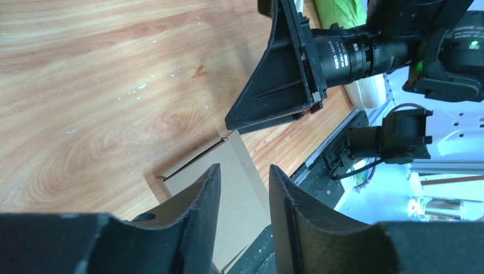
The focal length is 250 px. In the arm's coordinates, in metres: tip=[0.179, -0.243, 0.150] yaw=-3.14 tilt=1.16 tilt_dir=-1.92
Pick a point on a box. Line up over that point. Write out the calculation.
Box: at (244, 214)
Spot straight below the gripper: (158, 170)
Gap right in the picture ≈ 0.098 m
Gap up in the picture ≈ -0.051 m
Picture right, in the arm's axes = (cos(yaw), sin(yaw)) = (cos(-3.14), sin(-3.14)) = (-1.000, -0.002)
Picture up, in the arm's axes = (-sin(yaw), cos(yaw)) = (0.002, -1.000)
Move = gap right × picture right + gap up × picture up = 0.098 × (-1.000, -0.002) + (-0.051) × (0.002, -1.000) = (-0.098, 0.051) m
Target = tip + move = (0.179, -0.243) + (-0.098, 0.051) = (0.081, -0.192) m
Distance to move = √((-0.098)² + 0.051²) = 0.110 m
Already lined up (within 0.02 m)? 0.110 ≥ 0.02, so no
